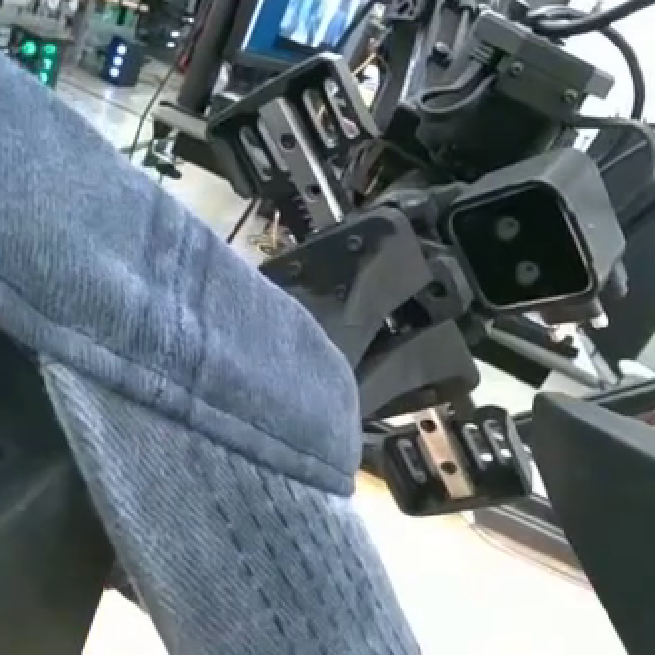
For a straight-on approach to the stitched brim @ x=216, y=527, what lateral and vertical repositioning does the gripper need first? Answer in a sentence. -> To line the gripper up with the stitched brim @ x=216, y=527, it should move 0.018 meters left and 0.007 meters down.
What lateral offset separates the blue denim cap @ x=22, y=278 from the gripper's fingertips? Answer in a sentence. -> The side offset from the fingertips to the blue denim cap @ x=22, y=278 works out to 0.040 meters left.
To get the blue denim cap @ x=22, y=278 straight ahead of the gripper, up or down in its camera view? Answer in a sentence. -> From the wrist cam's viewpoint, getting the tool on the blue denim cap @ x=22, y=278 means going up.
